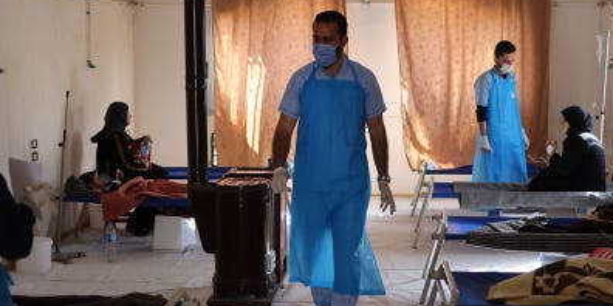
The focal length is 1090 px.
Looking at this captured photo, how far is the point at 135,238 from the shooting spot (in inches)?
311

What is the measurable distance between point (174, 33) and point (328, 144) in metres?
5.35

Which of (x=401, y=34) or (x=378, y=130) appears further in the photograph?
(x=401, y=34)

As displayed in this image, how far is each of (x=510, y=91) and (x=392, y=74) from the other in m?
2.13

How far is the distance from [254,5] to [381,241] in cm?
284

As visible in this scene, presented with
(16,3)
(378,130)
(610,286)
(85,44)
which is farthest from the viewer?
(85,44)

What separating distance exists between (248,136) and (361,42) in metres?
1.32

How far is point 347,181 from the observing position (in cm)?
467

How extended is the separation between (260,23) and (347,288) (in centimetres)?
522

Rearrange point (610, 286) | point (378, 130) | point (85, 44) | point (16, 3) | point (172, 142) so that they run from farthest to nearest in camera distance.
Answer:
point (172, 142) → point (85, 44) → point (16, 3) → point (378, 130) → point (610, 286)

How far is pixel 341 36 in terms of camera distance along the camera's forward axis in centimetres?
472

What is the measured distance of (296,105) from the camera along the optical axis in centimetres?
481

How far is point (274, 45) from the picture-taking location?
31.3 feet

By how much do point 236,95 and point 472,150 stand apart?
7.06 feet

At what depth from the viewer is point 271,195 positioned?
550 cm

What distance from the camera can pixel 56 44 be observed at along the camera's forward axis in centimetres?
764

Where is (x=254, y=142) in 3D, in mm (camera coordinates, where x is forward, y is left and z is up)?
(9701, 458, 88)

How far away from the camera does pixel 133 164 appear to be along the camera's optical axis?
7.69 m

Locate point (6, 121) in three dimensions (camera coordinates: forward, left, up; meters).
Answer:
(6.79, 1.83, 0.19)

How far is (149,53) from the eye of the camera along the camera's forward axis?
978 cm

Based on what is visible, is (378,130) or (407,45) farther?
(407,45)

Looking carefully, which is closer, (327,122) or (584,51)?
(327,122)

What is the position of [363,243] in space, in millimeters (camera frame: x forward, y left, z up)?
(4803, -250, -401)
